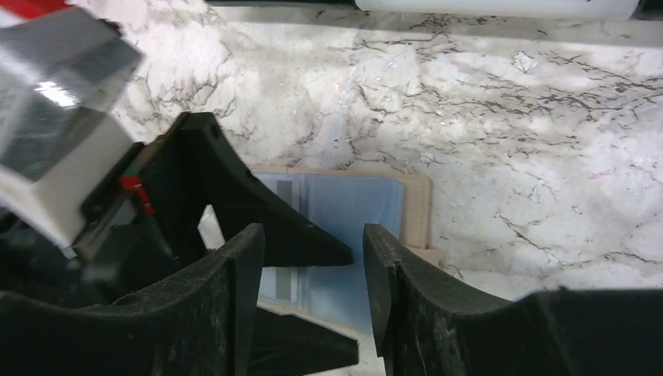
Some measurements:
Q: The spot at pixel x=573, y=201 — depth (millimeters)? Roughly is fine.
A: 172 mm.
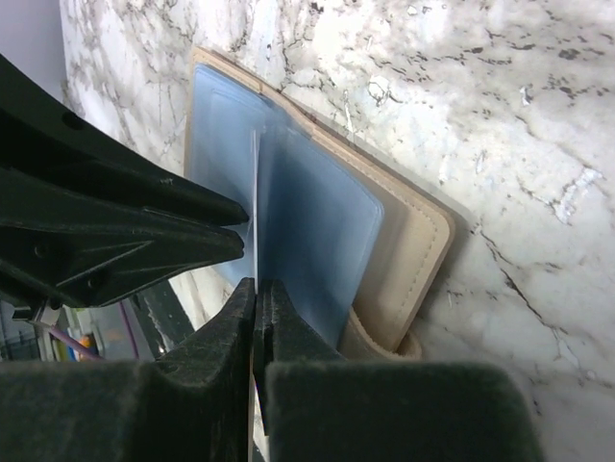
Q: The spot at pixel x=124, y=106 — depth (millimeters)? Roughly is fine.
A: 350 mm.
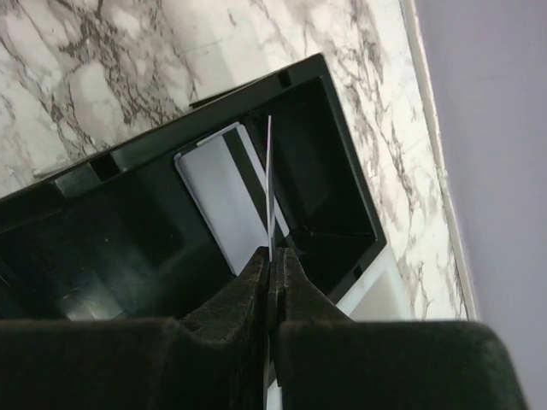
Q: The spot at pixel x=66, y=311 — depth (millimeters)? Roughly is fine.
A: 180 mm.
